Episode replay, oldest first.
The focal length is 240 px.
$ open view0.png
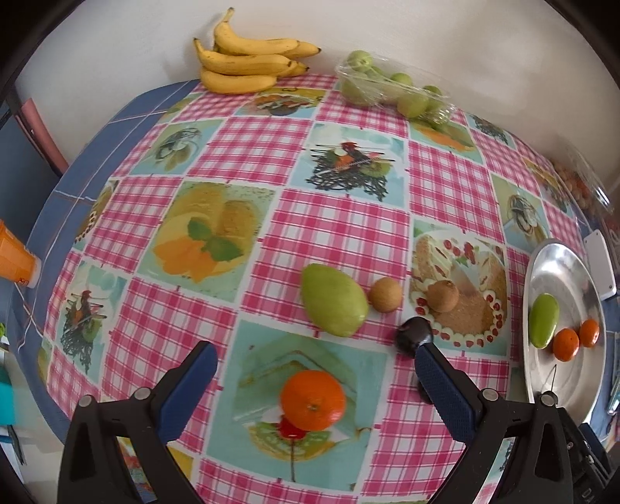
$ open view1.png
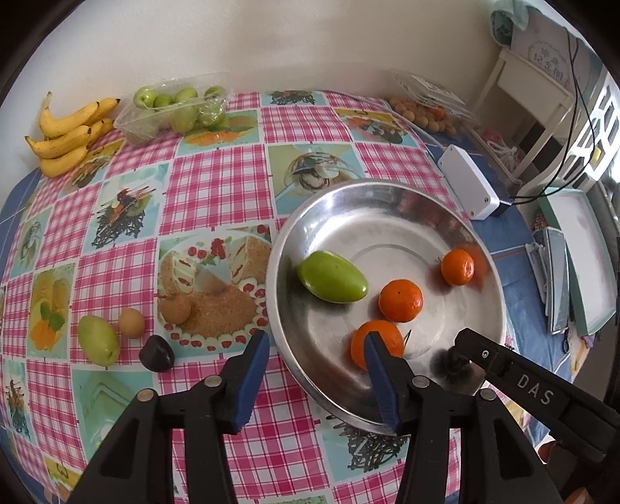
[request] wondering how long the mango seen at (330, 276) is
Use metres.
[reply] 0.055 m
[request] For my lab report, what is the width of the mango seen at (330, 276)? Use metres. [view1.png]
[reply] 0.036 m
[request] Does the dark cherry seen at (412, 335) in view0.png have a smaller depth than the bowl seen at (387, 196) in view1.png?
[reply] yes
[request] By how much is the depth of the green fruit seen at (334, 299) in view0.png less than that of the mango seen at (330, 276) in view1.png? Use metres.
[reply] 0.030 m
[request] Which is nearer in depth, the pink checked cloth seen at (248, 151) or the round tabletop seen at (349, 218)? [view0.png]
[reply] the round tabletop
